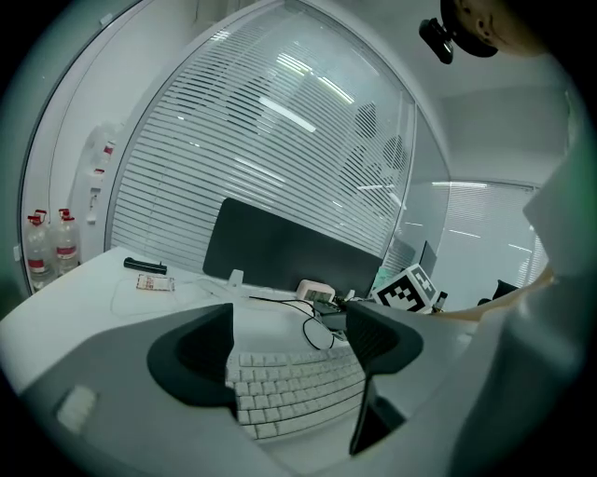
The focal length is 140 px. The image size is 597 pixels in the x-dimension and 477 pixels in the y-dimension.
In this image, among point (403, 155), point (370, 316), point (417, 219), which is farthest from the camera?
point (417, 219)

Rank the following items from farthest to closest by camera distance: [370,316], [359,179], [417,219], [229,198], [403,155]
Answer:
1. [417,219]
2. [403,155]
3. [359,179]
4. [229,198]
5. [370,316]

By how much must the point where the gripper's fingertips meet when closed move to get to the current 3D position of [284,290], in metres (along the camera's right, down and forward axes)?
(-0.051, 0.139, 0.378)

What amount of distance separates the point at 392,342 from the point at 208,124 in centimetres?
57.2

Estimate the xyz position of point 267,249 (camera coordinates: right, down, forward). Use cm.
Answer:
(-9.1, 3.8, 42.5)

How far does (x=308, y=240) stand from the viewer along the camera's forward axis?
47.6cm

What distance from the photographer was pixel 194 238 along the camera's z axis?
0.375 metres

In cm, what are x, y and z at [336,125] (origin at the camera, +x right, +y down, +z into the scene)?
(16.9, -48.4, 50.4)

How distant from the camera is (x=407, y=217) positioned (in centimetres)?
83.6

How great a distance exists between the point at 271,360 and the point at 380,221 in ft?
2.605

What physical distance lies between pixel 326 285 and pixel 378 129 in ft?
2.877

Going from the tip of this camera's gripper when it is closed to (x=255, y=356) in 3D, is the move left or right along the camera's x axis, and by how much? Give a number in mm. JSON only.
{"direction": "left", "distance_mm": 76}

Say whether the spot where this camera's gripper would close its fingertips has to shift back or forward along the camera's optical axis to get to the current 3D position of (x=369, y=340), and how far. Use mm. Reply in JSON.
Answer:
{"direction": "back", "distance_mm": 51}

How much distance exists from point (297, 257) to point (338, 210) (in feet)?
0.912

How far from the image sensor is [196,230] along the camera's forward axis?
37.4 centimetres

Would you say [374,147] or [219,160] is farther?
[374,147]

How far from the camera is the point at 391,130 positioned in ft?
2.182

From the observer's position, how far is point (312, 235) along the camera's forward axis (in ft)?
1.566

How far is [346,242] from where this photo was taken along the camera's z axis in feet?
2.090

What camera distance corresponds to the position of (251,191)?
0.424 metres

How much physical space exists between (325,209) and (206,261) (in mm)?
457

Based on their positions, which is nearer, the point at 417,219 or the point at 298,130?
the point at 298,130

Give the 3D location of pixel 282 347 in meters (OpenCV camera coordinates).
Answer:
(-0.031, 0.231, 0.247)

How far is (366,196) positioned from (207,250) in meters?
0.702

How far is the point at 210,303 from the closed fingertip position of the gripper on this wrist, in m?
0.302

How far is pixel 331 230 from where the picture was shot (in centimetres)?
58.7
